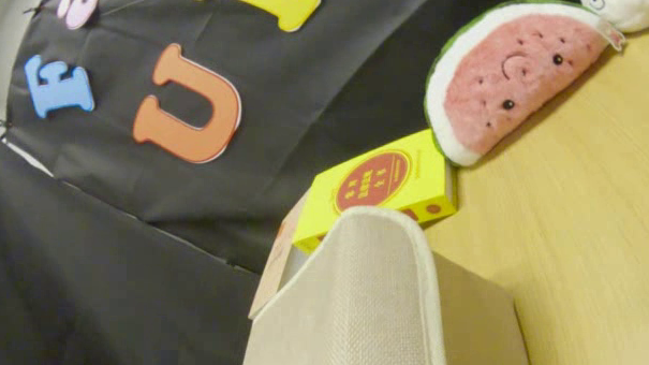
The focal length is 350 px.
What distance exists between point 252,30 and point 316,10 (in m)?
0.147

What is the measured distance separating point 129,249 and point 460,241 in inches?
37.44

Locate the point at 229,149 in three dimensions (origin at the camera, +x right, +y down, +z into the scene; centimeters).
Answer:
(-24.4, -10.4, 86.1)

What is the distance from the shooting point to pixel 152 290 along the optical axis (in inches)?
34.39

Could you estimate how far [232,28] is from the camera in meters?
0.688

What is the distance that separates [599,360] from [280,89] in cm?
76.4

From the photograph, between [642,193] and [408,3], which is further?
[408,3]

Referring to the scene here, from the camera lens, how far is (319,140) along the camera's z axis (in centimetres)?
79.2

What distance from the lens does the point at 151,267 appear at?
914 mm

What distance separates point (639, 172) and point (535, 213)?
0.119 meters

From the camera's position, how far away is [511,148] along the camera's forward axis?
0.396 meters

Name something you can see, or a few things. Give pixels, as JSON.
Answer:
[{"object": "storage box", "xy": [448, 331]}]

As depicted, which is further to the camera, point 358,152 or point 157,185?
point 157,185

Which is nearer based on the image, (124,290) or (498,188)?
(498,188)

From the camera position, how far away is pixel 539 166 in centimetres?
32.9

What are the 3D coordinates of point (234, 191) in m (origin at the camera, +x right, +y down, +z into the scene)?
(-0.245, 0.019, 0.922)

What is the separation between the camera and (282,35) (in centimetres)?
67.8

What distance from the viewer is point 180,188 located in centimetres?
95.0
